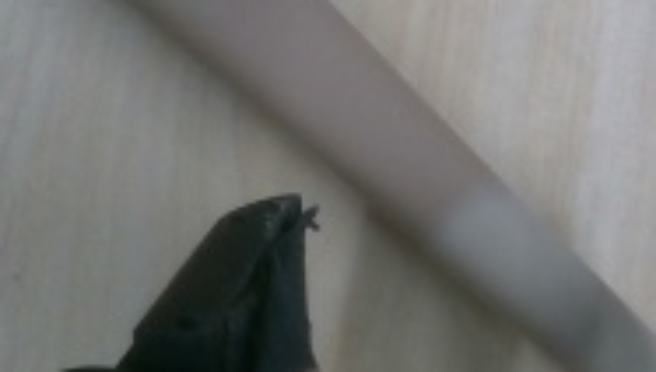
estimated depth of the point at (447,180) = 11.4 cm
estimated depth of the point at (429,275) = 13.2 cm
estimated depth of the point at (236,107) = 13.1 cm
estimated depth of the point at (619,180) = 13.3 cm
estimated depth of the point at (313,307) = 13.1 cm
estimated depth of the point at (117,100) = 13.1 cm
